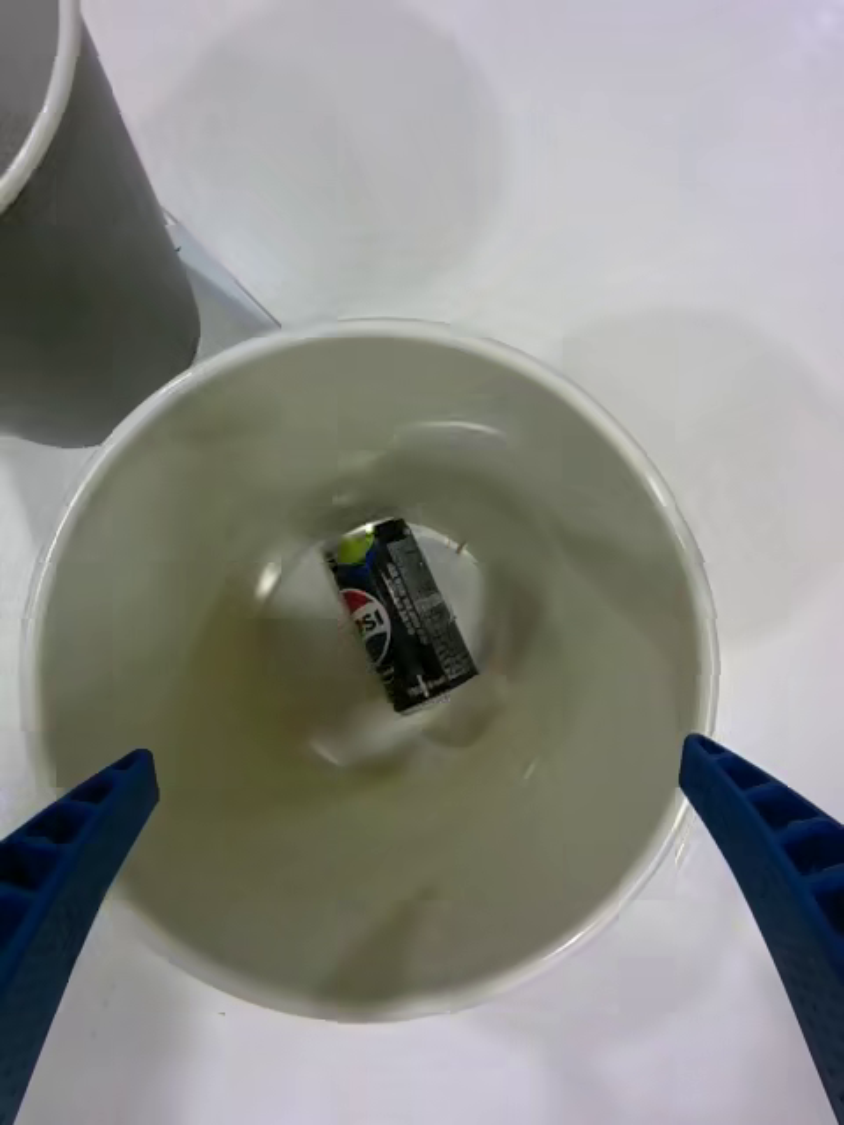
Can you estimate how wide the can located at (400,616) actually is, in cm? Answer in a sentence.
The width across the can located at (400,616) works out to 5.0 centimetres.
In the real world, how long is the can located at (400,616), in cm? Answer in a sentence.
The estimated length of the can located at (400,616) is 10.4 centimetres.
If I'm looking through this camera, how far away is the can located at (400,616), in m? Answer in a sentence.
Seen from the camera, the can located at (400,616) lies at a depth of 0.377 metres.
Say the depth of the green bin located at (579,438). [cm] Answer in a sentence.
The green bin located at (579,438) appears at a camera distance of 23.0 centimetres.
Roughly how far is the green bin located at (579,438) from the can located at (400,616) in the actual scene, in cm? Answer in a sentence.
The Euclidean distance from the green bin located at (579,438) to the can located at (400,616) measures 17.4 centimetres.
